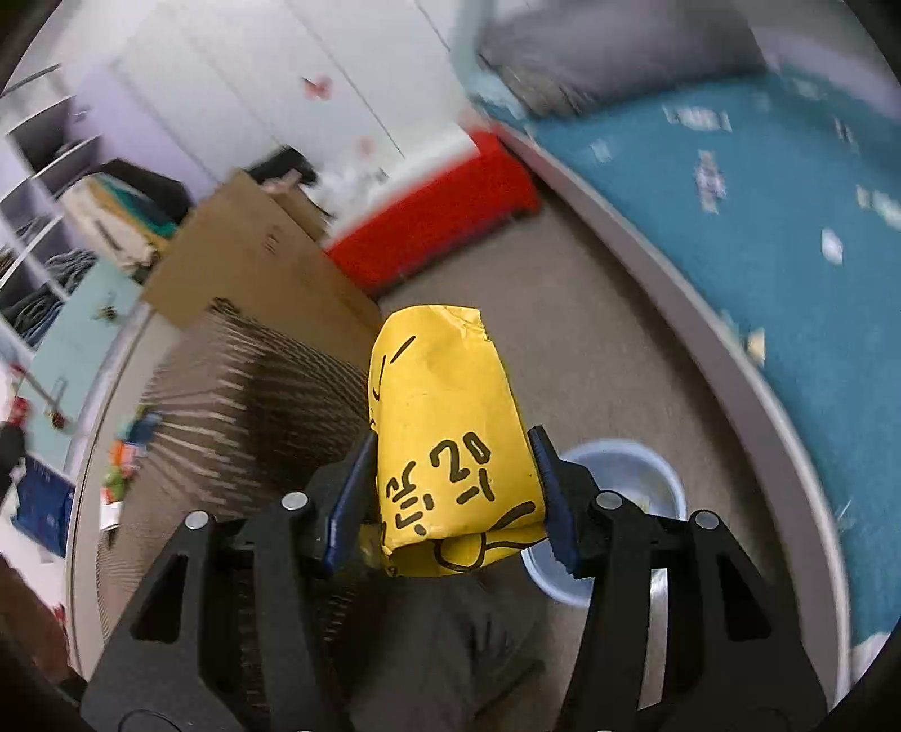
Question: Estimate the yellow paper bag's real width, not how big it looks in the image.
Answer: 44 mm

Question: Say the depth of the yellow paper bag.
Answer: 86 mm

